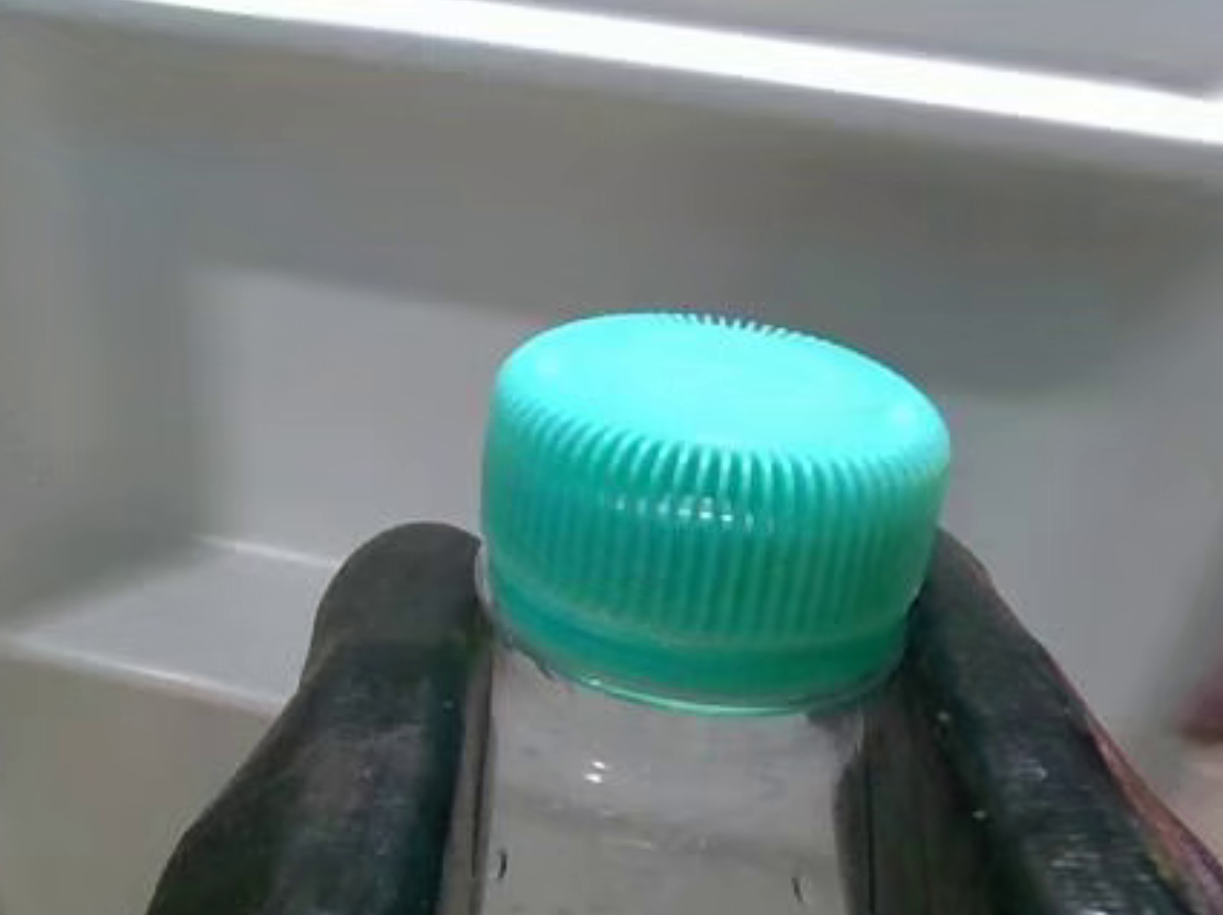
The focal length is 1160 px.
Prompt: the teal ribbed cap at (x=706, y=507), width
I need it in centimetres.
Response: roughly 2.9 cm

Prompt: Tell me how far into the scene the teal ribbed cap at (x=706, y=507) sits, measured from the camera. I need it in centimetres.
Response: roughly 6.7 cm

